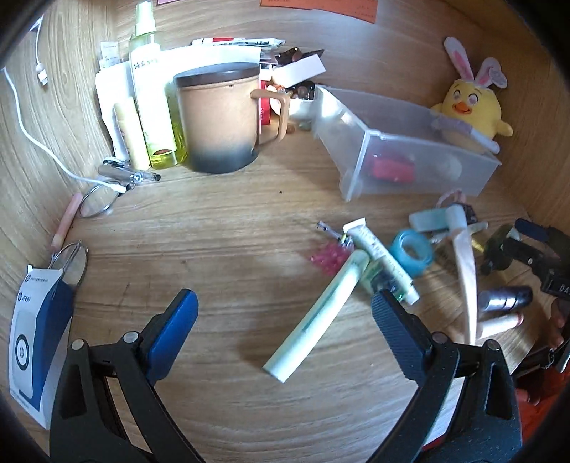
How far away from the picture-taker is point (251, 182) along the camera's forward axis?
22.6 cm

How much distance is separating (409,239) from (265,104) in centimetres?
25.1

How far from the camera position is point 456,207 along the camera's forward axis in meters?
0.15

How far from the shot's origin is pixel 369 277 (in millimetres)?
146

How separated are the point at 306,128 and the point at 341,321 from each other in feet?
0.93

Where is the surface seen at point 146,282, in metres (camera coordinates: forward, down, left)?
(0.144, 0.041, 0.109)

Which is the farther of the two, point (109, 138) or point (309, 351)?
point (109, 138)

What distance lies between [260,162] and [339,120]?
10.4 cm

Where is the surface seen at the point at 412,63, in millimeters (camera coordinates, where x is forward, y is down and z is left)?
(298, -352, -269)

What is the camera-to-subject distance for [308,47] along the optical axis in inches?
11.26

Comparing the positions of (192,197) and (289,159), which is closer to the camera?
(192,197)

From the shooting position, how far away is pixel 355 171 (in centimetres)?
18.6

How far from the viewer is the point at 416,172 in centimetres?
19.7

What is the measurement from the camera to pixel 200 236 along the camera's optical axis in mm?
177

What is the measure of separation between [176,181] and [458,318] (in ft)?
1.04

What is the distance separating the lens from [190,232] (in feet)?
0.59

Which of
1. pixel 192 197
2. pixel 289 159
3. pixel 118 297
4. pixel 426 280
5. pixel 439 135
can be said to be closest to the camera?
pixel 118 297

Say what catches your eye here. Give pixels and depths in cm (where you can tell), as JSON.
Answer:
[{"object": "blue tape roll", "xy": [413, 253]}, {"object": "white tube", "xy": [382, 255], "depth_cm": 15.5}, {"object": "pale green tube", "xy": [320, 316], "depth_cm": 12.3}, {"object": "brown mug", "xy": [217, 120], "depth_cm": 18.0}, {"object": "charger box", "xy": [36, 338]}]
